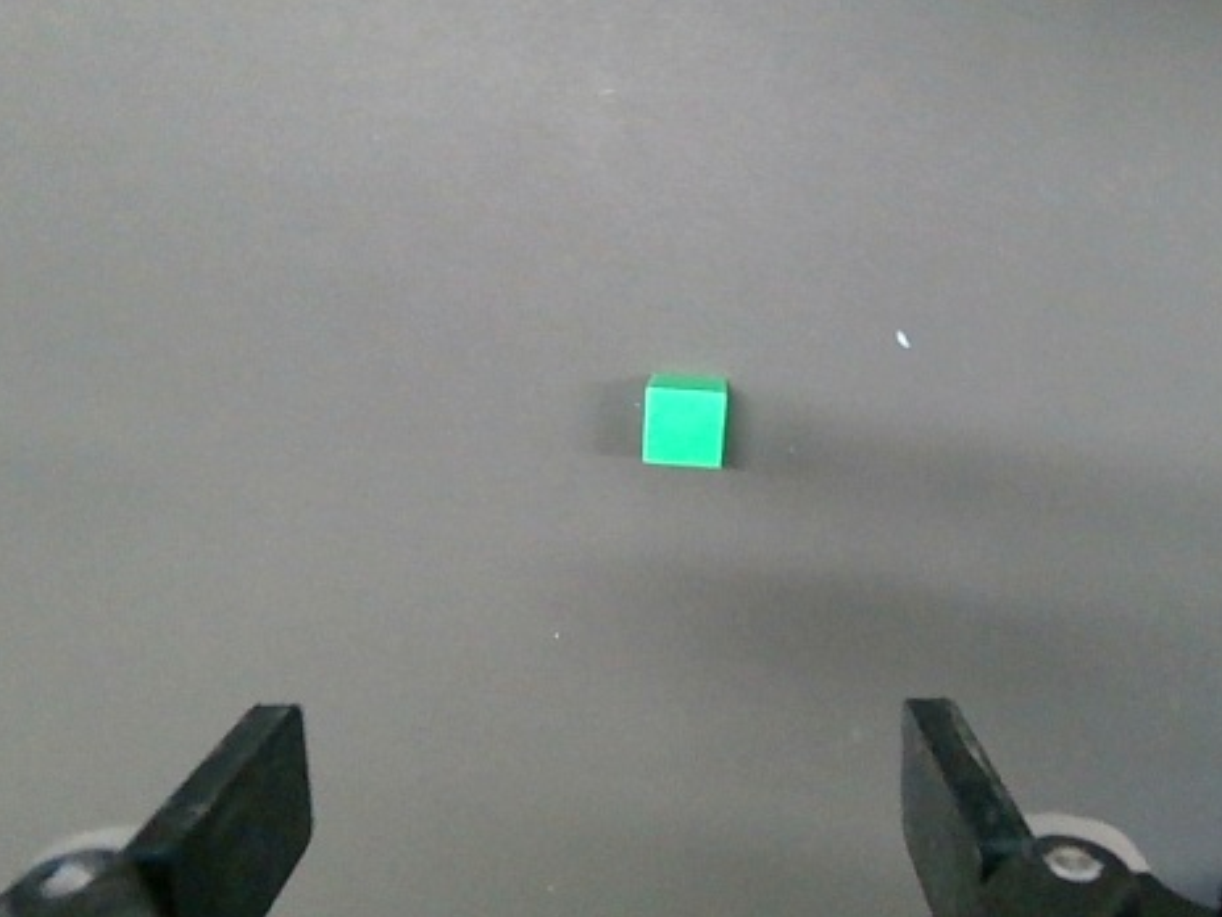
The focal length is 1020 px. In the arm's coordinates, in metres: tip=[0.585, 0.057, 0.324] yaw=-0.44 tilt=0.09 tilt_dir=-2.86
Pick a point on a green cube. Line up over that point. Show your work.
Green cube: pixel (683, 436)
Going straight down, the gripper lands at: (694, 423)
Error right in the image ≈ -0.005 m
Error up in the image ≈ -0.006 m
Image right, in the arm's axes = (cos(yaw), sin(yaw)) = (cos(-0.44), sin(-0.44)) = (0.905, -0.426)
Image up, in the arm's axes = (-sin(yaw), cos(yaw)) = (0.426, 0.905)
Move = error right * image right + error up * image up = -0.005 * (0.905, -0.426) + (-0.006) * (0.426, 0.905) = (-0.007, -0.003) m
Goal = tip + move = (0.585, 0.057) + (-0.007, -0.003) = (0.578, 0.054) m
Length of the move = sqrt((-0.007)^2 + (-0.003)^2) = 0.008 m
Lined up before moving (within 0.02 m)? 0.008 < 0.02, so yes
